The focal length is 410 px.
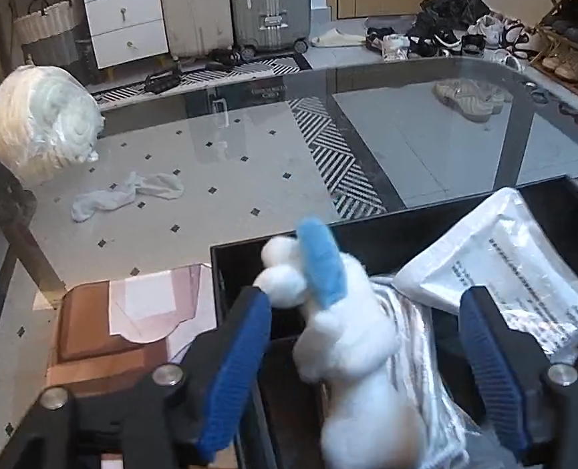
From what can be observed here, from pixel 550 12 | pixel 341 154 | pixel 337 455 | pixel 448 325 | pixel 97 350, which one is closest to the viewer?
pixel 337 455

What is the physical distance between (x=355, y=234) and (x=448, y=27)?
1962mm

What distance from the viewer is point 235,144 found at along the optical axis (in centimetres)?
36.9

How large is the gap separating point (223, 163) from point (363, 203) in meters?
0.127

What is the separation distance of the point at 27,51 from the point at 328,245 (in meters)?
2.115

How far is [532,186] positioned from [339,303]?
114 millimetres

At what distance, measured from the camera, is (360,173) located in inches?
12.64

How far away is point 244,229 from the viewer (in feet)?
0.923

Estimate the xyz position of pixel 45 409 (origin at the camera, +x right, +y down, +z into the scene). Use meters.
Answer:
(-0.053, 0.037, 0.070)

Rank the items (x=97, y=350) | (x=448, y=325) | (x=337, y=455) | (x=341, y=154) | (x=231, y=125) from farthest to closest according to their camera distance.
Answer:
(x=231, y=125) → (x=341, y=154) → (x=97, y=350) → (x=448, y=325) → (x=337, y=455)

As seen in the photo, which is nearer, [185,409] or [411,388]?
[185,409]

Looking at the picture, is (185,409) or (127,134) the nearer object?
(185,409)

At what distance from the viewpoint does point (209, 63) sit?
67.12 inches

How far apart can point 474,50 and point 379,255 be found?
1685 mm

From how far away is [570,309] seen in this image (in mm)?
147

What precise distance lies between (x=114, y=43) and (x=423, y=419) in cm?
188.0

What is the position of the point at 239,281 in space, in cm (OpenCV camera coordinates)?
(-2.0, 1.9, 16.3)

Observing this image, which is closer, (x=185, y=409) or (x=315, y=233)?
(x=185, y=409)

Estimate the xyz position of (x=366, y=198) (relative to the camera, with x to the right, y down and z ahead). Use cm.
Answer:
(5.7, -2.6, 29.8)

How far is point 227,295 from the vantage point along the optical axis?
158 mm

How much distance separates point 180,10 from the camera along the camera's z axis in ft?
4.992

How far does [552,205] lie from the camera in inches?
6.92

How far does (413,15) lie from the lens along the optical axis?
2130mm
